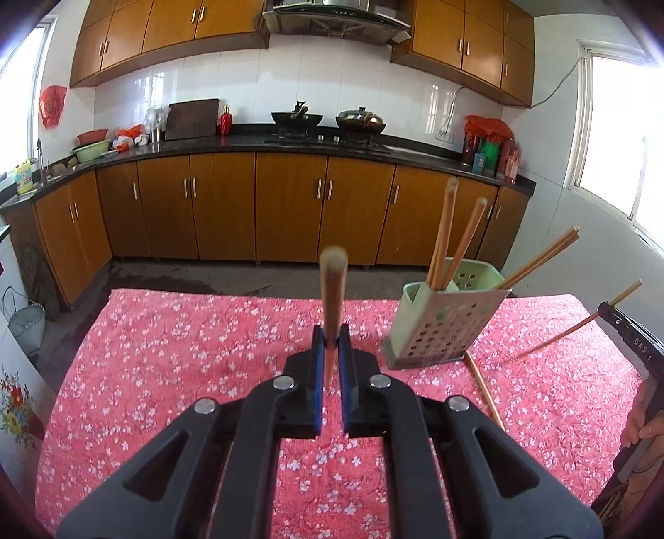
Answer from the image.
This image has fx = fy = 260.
distance from camera to the spot at (325, 222)?
A. 2.93 metres
B. 0.71 metres
C. 1.44 metres
D. 5.94 metres

C

distance from camera to the spot at (407, 144)?
A. 1.23 metres
B. 0.87 metres
C. 1.73 metres

C

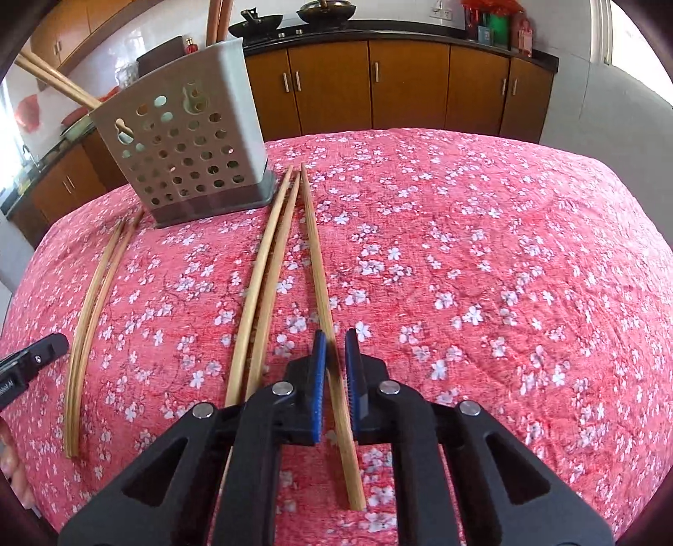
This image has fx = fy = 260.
distance from camera to the spot at (198, 355)?
A. 0.23 metres
B. 0.13 metres

B

distance from camera to the spot at (214, 331)?
A. 0.14 metres
B. 0.22 metres

A

